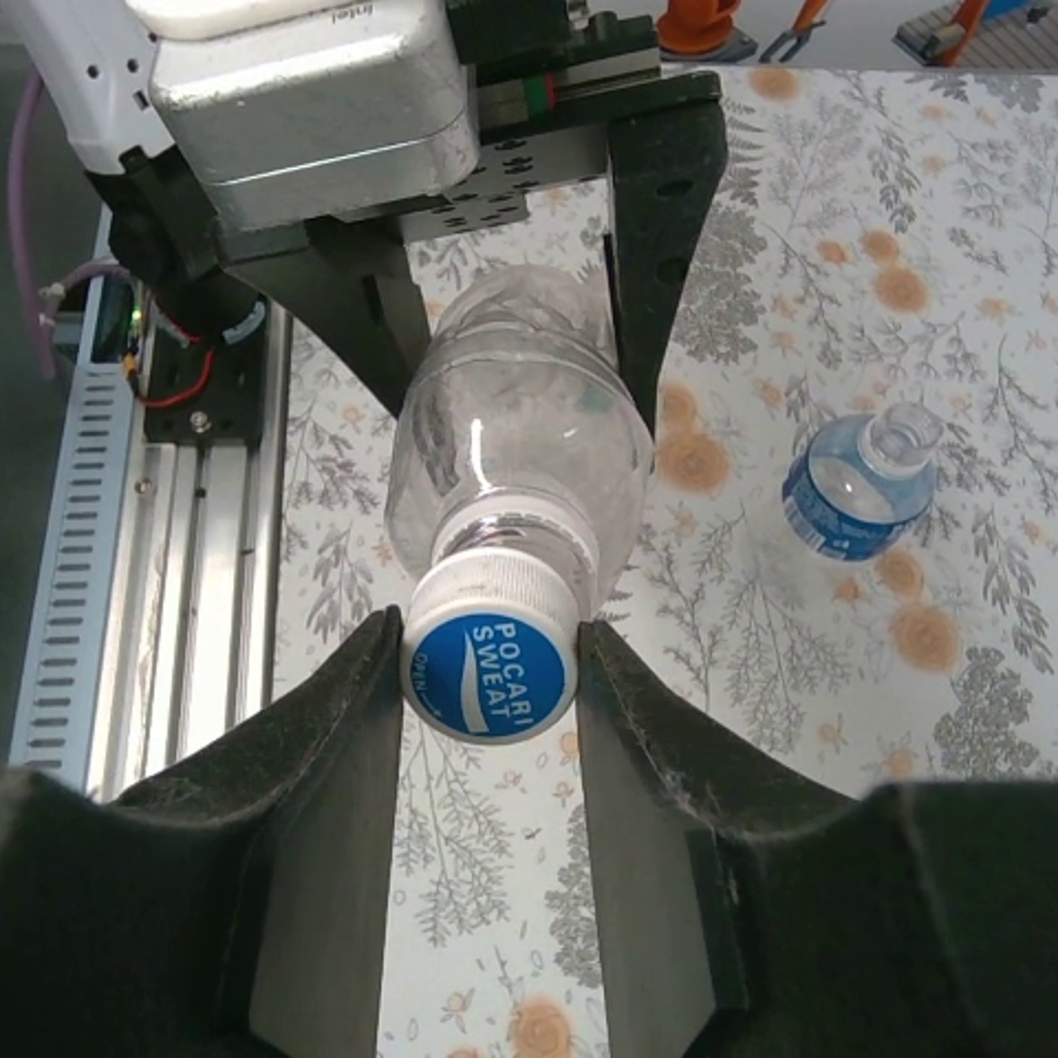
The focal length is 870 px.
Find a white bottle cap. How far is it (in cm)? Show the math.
Pixel: (490, 627)
Edges: (486, 744), (493, 548)
Size in the image = sqrt((493 - 486)^2 + (744 - 548)^2) = 196 px
Real size ≈ 3.2 cm
Depth = focal length * real size / size in the image = 870 * 3.2 / 196 = 14.2 cm
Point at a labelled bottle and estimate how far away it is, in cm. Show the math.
Pixel: (858, 486)
Edges: (804, 544), (927, 411)
Size in the image = sqrt((927 - 804)^2 + (544 - 411)^2) = 181 px
Real size ≈ 9.1 cm
Depth = focal length * real size / size in the image = 870 * 9.1 / 181 = 43.7 cm
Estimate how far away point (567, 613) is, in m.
0.142
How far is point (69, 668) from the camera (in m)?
0.472
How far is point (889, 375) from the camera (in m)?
0.588
